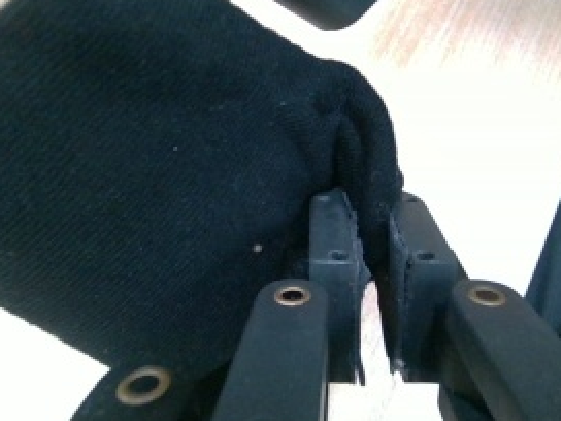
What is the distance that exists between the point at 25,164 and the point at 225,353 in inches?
2.05

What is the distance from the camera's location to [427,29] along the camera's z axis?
155 mm

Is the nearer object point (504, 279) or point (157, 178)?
point (157, 178)

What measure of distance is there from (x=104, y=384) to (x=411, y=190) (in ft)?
0.34

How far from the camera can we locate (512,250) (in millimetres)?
134

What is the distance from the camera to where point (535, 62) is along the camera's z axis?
0.15 metres

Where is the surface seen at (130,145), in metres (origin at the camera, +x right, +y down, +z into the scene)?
(-0.031, -0.014, 0.096)

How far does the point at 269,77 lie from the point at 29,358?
0.295ft

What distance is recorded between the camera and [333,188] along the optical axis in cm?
10.4

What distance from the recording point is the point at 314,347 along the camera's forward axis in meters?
0.06

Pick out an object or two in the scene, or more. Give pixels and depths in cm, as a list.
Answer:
- black cloth [128, 159]: 9.6 cm

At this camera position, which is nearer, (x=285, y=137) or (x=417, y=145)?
(x=285, y=137)

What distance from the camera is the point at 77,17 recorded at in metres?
0.08

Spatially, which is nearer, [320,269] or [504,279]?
[320,269]

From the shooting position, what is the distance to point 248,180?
10.8 centimetres

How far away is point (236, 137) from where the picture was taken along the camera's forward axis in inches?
4.29

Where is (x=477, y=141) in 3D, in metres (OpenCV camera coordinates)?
(0.066, -0.023, 0.144)

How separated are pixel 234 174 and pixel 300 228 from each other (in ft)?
0.07
